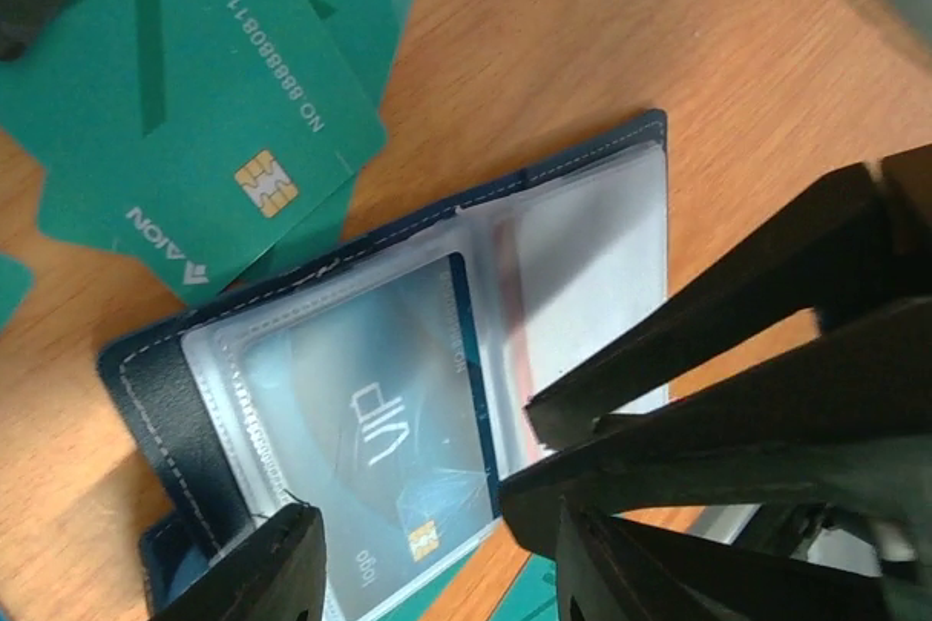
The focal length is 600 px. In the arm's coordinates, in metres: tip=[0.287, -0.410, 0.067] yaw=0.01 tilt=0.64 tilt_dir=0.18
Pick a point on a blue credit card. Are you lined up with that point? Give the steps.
Blue credit card: pixel (368, 393)
Spot straight below the gripper: (316, 419)
Offset right in the image ≈ 0.013 m
Offset up in the image ≈ 0.003 m
Image right, in the arm's axes = (cos(yaw), sin(yaw)) = (cos(0.01), sin(0.01)) = (1.000, 0.010)
Image up, in the arm's axes = (-sin(yaw), cos(yaw)) = (-0.010, 1.000)
Move = offset right × image right + offset up × image up = 0.013 × (1.000, 0.010) + 0.003 × (-0.010, 1.000) = (0.013, 0.003) m
Goal = tip + move = (0.287, -0.410) + (0.013, 0.003) = (0.300, -0.407) m
Distance to move = √(0.013² + 0.003²) = 0.013 m
Lined up (within 0.02 m)? 0.013 < 0.02, so yes
